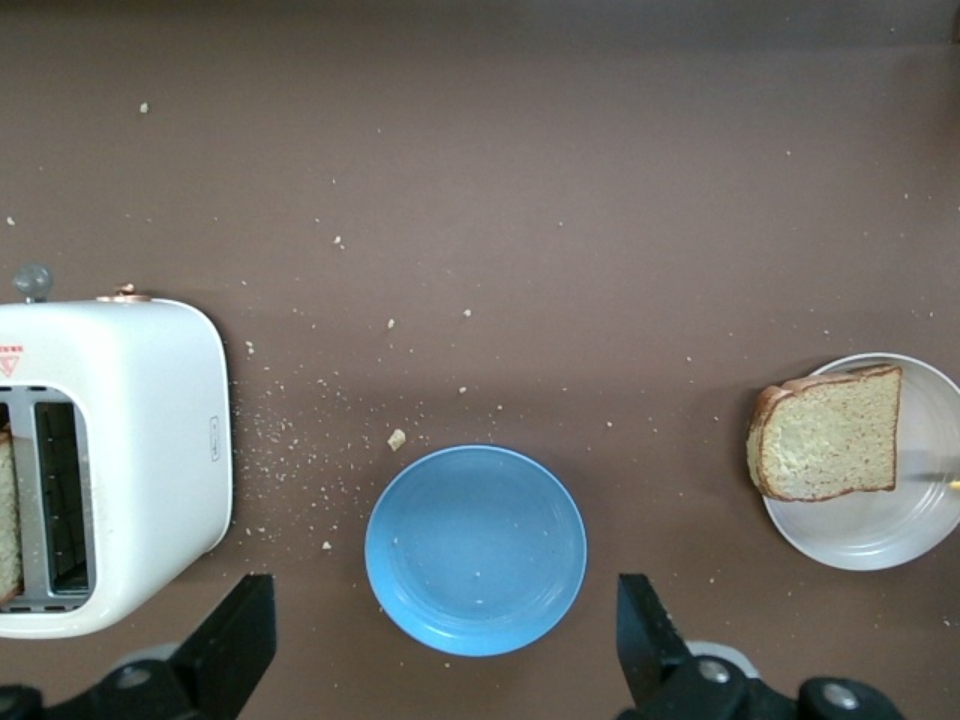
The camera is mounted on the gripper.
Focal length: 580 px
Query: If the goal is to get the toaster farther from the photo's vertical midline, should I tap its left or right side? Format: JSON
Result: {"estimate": "right"}
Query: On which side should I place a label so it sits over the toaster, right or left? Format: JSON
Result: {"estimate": "left"}
